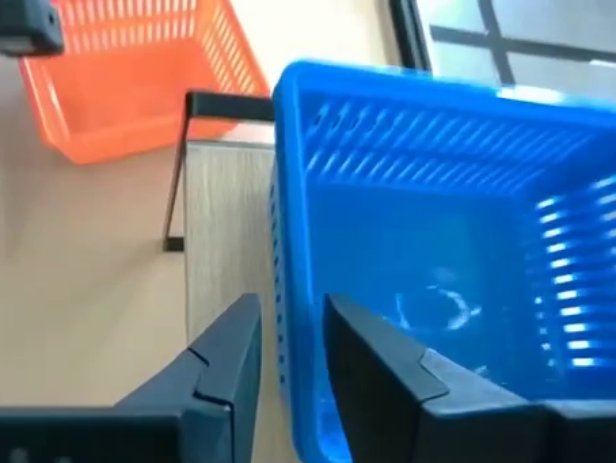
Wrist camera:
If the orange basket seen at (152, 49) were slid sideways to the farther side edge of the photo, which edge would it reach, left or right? right
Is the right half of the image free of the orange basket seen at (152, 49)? yes
